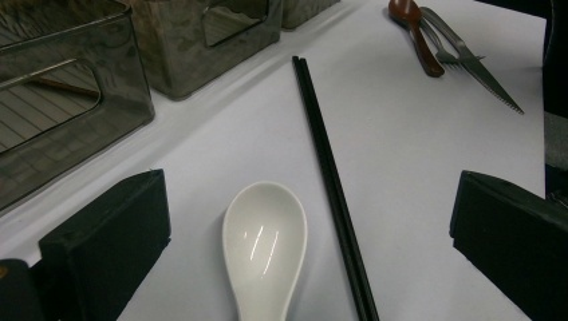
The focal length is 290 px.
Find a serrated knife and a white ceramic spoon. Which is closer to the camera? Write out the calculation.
Serrated knife: pixel (484, 70), depth ≈ 30.8 cm
White ceramic spoon: pixel (264, 244), depth ≈ 14.3 cm
Depths: 14.3 < 30.8
Answer: white ceramic spoon
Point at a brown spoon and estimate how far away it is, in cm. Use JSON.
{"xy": [418, 32], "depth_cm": 34.2}
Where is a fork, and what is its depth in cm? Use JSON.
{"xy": [444, 50], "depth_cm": 33.1}
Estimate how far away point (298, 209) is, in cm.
15.3
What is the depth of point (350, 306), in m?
0.140
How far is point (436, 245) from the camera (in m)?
0.167
